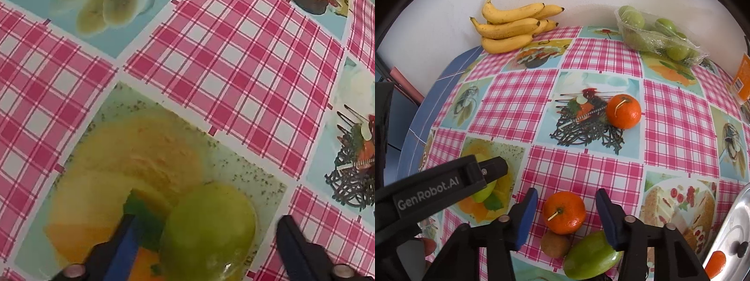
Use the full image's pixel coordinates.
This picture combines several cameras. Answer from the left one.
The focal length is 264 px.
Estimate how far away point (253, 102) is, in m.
0.15
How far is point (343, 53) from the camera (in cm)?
18.3
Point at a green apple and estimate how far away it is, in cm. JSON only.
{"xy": [209, 237], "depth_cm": 10.0}
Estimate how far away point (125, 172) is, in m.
0.13
